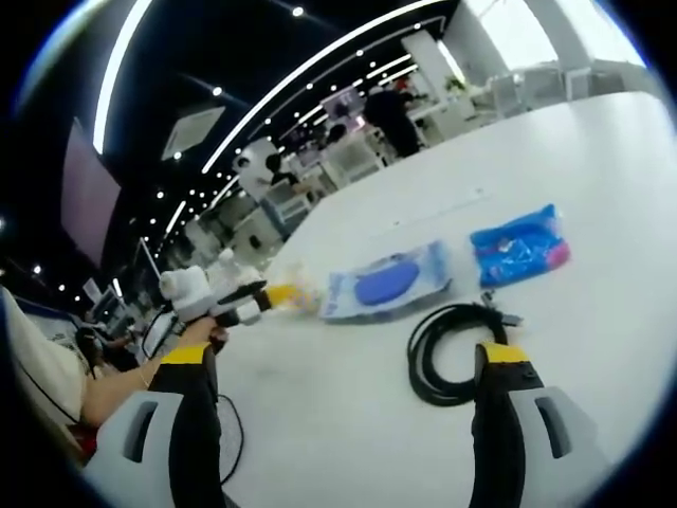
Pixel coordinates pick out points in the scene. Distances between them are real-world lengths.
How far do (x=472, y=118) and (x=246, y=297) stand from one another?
3177 mm

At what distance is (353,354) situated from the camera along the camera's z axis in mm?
269

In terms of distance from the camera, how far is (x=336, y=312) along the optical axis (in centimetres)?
34.5

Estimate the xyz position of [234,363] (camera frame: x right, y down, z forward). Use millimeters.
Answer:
(-235, 246, 395)

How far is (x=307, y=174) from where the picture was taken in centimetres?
356.0

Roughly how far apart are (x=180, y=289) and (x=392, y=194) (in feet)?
1.966

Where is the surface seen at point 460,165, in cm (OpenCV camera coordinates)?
(33.1, -23.7, 54.6)

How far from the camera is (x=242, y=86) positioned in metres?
2.774

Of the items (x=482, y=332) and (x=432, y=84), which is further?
(x=432, y=84)

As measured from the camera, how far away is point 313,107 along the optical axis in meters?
4.845

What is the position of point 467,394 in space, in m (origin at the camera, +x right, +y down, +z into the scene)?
(0.109, 0.128, 0.146)

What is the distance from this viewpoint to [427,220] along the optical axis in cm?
42.8

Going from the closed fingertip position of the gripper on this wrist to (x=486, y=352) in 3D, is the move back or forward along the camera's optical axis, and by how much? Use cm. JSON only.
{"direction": "back", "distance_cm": 4.6}

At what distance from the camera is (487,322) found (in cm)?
18.6

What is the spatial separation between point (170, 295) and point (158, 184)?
4.935 metres

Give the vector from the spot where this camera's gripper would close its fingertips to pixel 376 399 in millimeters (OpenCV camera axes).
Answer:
(23, 105, 71)

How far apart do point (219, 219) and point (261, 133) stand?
2.401m

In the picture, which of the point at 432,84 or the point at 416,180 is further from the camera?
the point at 432,84

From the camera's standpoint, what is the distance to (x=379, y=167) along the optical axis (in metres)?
2.411

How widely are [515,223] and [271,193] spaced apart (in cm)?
296.3

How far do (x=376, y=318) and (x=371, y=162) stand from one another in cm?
237.5

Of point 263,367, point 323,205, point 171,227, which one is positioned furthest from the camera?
point 171,227

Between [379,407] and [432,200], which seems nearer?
[379,407]

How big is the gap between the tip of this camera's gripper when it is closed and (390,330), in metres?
0.157

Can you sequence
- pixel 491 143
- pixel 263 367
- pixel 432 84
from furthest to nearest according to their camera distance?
pixel 432 84 > pixel 491 143 > pixel 263 367

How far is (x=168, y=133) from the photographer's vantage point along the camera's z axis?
2.013 meters

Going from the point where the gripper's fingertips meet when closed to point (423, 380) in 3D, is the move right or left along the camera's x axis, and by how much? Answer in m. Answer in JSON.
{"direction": "right", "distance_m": 0.067}
